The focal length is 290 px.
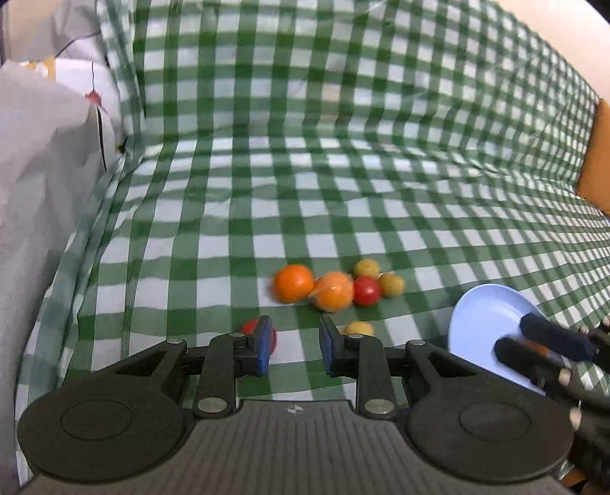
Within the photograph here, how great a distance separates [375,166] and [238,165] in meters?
0.223

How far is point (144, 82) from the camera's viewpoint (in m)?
0.345

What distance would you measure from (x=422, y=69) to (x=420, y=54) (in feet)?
0.101

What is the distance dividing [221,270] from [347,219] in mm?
172

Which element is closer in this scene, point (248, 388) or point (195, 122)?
point (248, 388)

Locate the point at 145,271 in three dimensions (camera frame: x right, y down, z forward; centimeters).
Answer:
(-15.2, 1.8, 25.6)

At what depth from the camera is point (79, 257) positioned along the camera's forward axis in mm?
231

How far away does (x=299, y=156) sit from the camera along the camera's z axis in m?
0.433

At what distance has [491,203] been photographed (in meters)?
0.446

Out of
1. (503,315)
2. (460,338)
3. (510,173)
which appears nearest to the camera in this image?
(460,338)

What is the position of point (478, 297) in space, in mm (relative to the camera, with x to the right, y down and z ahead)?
(212, 51, 283)

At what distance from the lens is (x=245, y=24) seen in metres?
0.331

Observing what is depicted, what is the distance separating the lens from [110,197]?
1.023 feet

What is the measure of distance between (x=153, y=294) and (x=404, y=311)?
0.255 metres

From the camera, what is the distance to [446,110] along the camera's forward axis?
48.3 cm

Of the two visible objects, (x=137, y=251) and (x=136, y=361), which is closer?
(x=136, y=361)

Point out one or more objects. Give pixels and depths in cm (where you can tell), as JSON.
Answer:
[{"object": "blue plate", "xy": [480, 324], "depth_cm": 27.0}, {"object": "small yellow fruit", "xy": [359, 327]}, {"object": "orange cushion", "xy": [597, 160]}, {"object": "grey-white pillow", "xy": [41, 160]}, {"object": "checked cloth", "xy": [343, 190], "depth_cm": 39.6}, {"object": "lone red tomato", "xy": [249, 327]}]

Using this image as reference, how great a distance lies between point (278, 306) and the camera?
268 mm
